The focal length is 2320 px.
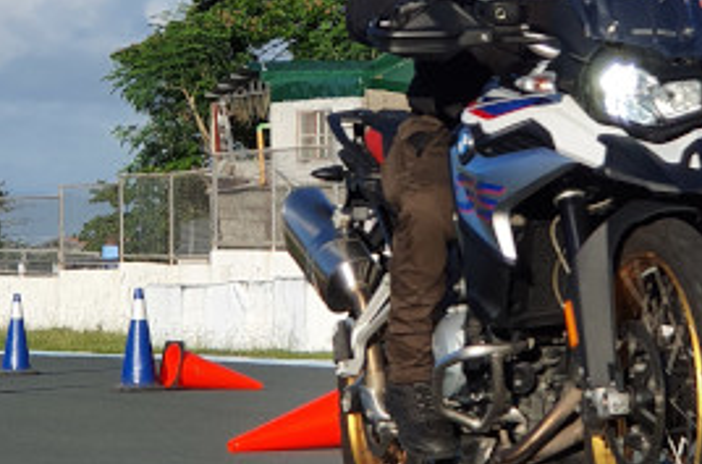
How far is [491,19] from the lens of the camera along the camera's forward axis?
6612 mm

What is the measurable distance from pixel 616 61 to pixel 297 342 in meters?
20.8

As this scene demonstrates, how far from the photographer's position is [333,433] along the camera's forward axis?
37.5ft

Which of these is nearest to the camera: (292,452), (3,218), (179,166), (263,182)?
(292,452)

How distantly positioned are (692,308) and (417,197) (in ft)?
4.29

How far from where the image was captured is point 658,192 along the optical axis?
240 inches

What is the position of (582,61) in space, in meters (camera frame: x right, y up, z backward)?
(0.62, 0.46, -6.25)

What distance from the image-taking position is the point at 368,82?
4879 centimetres

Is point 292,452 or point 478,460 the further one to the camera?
point 292,452

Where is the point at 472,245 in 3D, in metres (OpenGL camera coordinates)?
(0.35, -0.04, -6.67)

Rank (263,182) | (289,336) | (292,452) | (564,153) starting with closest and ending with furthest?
(564,153) → (292,452) → (289,336) → (263,182)

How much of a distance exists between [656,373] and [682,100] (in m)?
0.72

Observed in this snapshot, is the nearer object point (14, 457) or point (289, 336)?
point (14, 457)

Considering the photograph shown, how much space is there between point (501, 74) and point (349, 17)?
563mm

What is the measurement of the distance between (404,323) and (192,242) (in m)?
30.0

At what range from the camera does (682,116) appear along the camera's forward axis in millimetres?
6098

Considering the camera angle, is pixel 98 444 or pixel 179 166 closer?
pixel 98 444

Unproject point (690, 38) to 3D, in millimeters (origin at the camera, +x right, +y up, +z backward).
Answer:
(916, 523, -6267)

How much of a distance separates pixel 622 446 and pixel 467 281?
2.40ft

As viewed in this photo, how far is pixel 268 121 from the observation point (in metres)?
56.5

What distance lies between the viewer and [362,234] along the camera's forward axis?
790 cm

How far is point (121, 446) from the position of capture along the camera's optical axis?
12169 mm

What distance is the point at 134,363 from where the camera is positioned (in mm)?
18730
